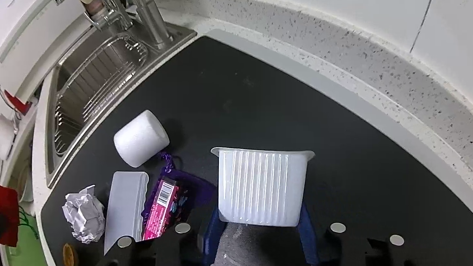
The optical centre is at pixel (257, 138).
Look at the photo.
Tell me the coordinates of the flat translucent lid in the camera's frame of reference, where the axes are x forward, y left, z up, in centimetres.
(16.1, 13.8, -6.7)
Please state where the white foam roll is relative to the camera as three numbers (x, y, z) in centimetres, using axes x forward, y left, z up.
(16.2, 11.2, 0.4)
